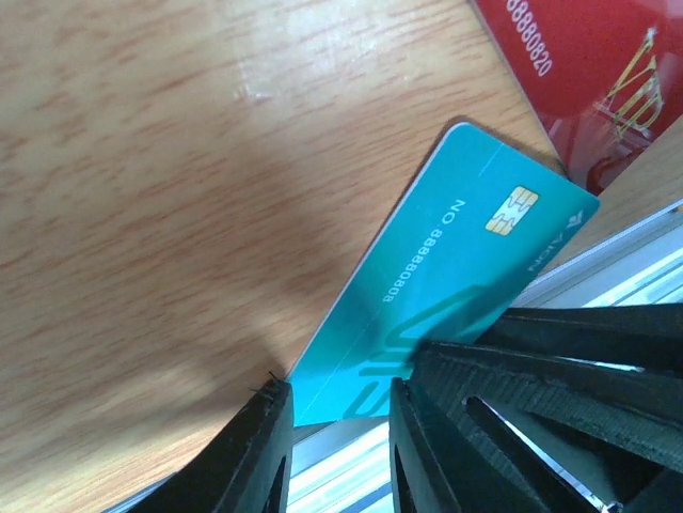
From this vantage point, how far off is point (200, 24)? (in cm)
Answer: Approx. 4.3 cm
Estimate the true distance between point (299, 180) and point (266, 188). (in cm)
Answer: Approx. 0.5 cm
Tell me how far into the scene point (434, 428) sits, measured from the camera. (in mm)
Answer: Approx. 68 mm
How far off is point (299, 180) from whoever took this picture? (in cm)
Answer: Approx. 6.1 cm
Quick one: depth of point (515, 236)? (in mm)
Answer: Approx. 94 mm
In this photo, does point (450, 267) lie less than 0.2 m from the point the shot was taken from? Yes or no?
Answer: Yes
